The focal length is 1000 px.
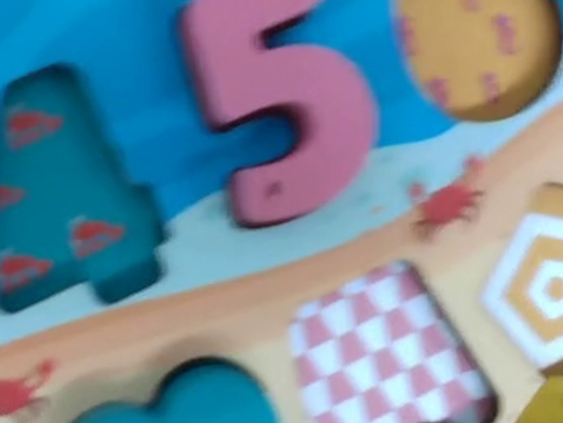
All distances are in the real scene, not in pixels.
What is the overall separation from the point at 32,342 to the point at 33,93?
1.54 inches

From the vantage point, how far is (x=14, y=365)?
15.3 cm

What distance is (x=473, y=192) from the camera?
0.171 m

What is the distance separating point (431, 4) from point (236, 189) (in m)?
0.047

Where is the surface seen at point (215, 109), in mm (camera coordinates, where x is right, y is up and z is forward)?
(-10, 16, 155)

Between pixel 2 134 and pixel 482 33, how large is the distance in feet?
0.269

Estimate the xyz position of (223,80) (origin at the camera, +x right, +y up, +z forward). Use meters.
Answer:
(-0.009, 0.020, 0.155)

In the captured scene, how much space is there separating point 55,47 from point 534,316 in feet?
0.299

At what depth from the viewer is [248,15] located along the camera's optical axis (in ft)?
0.513

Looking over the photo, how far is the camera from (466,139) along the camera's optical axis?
171 mm

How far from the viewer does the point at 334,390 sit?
16.5 centimetres

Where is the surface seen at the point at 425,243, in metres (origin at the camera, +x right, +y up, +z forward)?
(0.024, -0.005, 0.169)

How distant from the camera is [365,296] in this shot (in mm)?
168

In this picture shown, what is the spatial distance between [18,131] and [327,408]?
0.067m

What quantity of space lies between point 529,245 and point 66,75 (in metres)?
0.082

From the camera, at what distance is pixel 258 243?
0.163m

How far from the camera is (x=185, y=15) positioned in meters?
0.155

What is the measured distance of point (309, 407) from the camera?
6.46 inches
